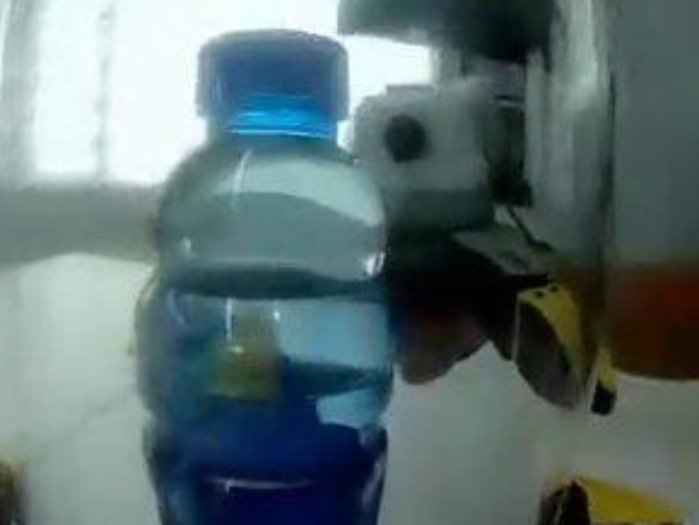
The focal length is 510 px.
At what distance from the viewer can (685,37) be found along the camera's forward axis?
3.154 feet

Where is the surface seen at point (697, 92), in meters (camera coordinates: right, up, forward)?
(0.855, 0.399, 0.970)

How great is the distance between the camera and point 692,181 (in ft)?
3.302

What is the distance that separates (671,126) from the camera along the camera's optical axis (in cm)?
100.6

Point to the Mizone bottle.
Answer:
(266,396)

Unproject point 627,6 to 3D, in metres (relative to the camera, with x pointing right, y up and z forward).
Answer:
(0.700, 0.614, 0.996)

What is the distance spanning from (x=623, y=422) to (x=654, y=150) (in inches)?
35.33

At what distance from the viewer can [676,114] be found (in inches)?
39.21

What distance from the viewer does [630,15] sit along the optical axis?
0.998m

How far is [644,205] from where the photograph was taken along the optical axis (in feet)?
3.493

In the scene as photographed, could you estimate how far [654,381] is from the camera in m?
0.475

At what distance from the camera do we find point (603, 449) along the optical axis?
348mm
